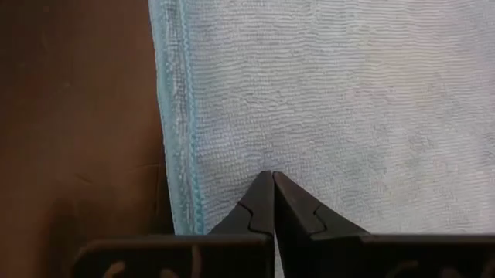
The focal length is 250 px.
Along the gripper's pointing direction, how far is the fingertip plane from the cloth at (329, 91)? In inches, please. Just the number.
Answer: 1.1
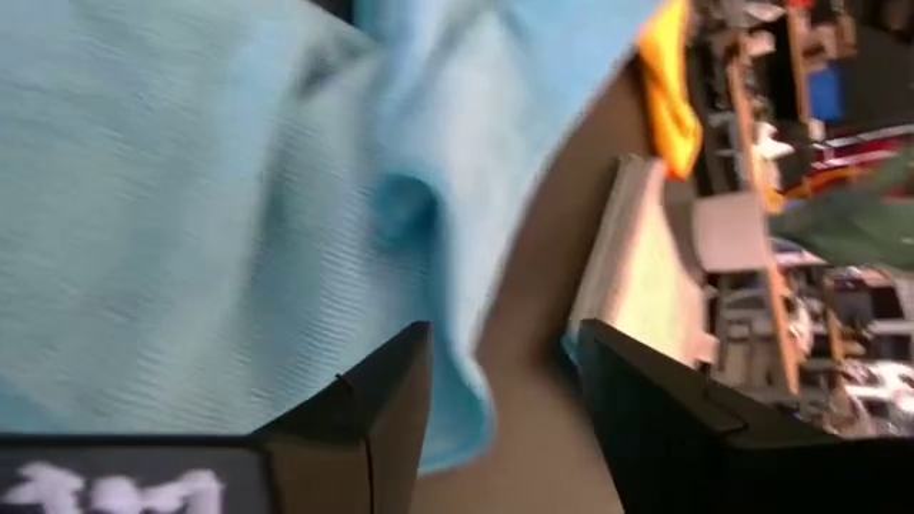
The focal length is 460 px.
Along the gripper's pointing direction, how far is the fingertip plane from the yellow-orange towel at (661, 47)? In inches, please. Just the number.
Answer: 14.5
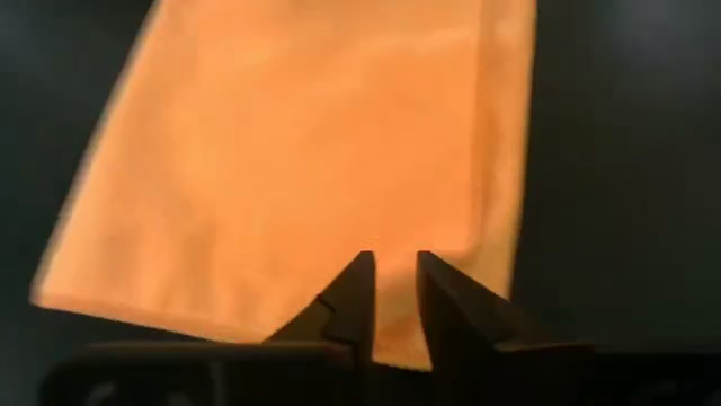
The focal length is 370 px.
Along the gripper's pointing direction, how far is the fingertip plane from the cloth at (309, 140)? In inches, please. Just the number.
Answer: 3.0
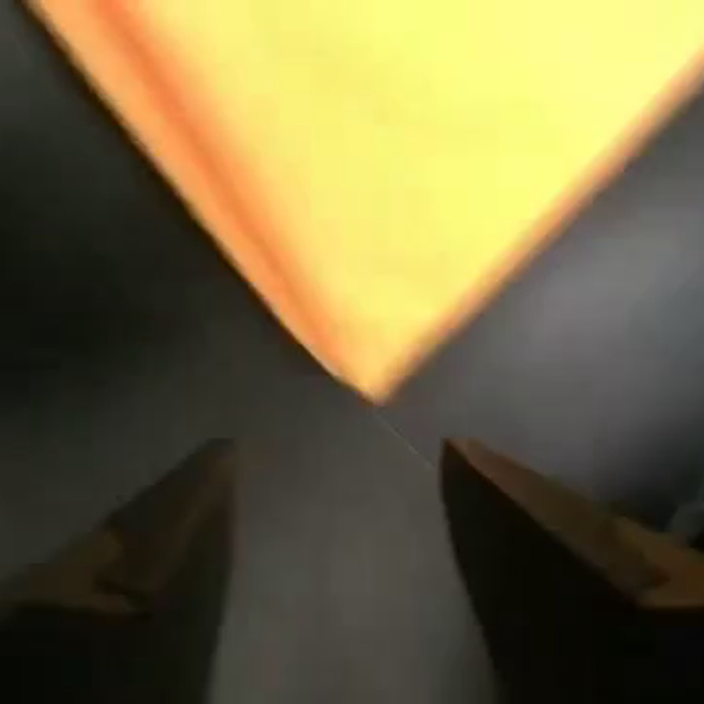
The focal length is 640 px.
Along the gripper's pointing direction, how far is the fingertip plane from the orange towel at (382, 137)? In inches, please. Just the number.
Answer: 2.8
